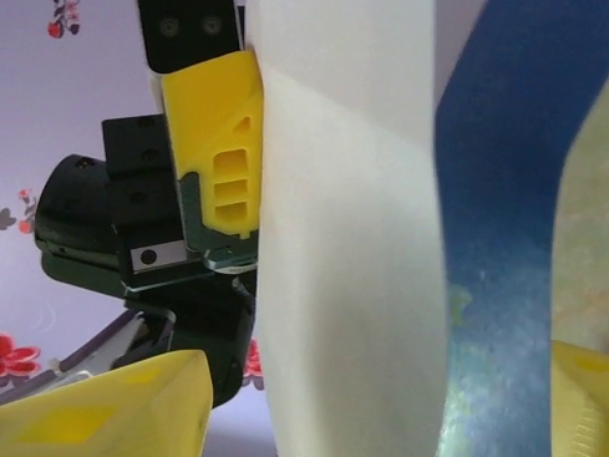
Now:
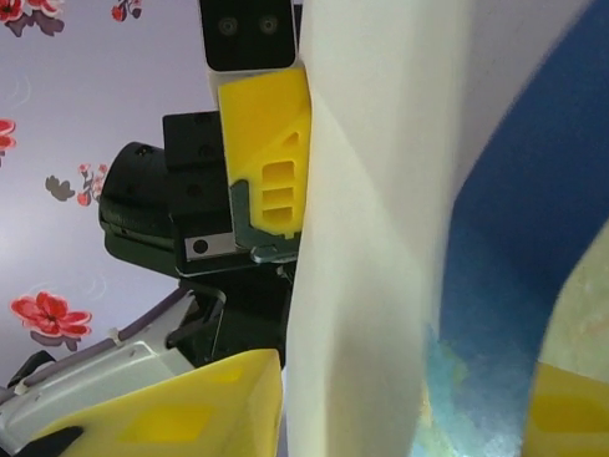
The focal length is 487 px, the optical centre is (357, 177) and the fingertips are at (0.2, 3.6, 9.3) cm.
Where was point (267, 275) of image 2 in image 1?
[220, 292]
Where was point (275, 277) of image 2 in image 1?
[230, 291]
